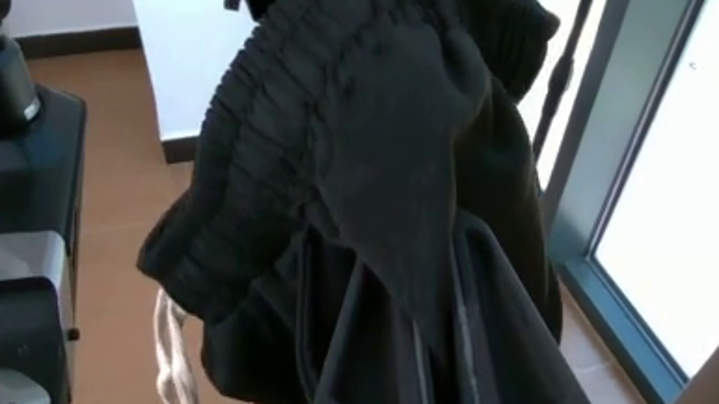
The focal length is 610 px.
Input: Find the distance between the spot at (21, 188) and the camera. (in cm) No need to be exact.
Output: Maybe 50 cm.
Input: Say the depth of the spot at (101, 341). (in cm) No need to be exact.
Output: 152 cm, roughly.
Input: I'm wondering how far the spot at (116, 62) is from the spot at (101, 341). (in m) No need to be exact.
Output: My estimate is 1.45 m.
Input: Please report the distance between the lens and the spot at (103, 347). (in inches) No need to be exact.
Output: Close to 59 in.
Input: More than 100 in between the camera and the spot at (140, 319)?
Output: no
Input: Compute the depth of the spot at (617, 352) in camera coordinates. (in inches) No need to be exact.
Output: 58 in, roughly.
